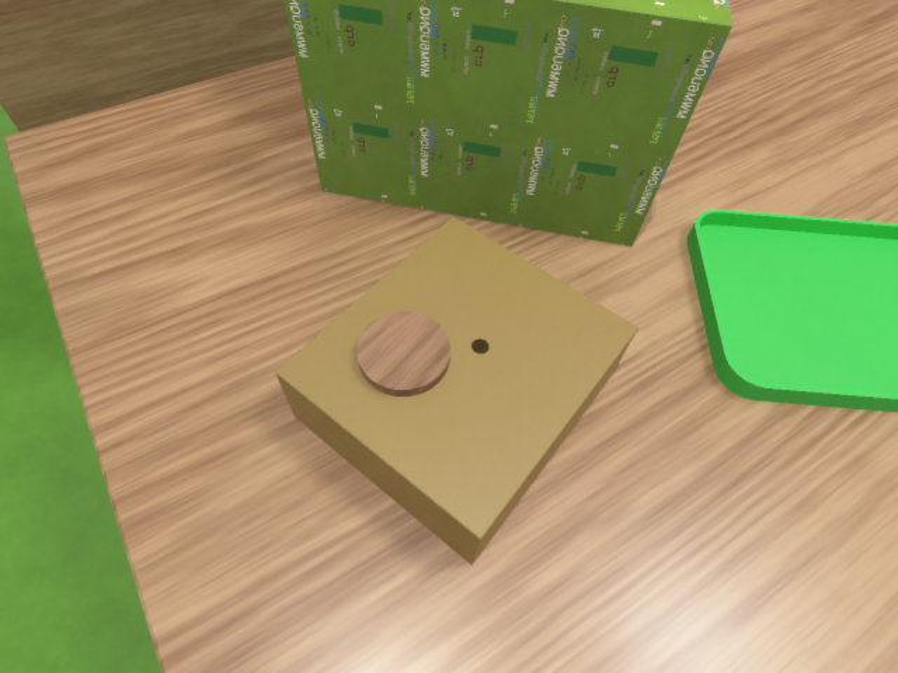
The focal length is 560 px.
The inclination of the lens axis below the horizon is 57°.
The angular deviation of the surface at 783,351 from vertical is 90°.
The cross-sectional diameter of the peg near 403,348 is 2 inches.
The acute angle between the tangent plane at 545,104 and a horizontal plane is 90°.
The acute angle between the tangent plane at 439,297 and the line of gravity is 90°.
